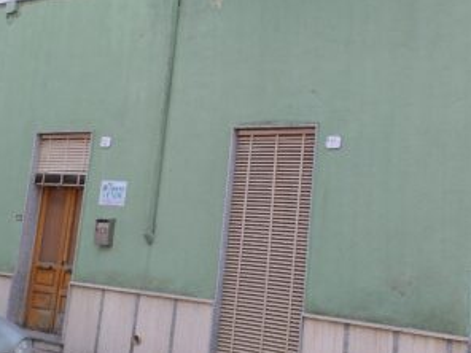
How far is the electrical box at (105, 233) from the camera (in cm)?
698.4
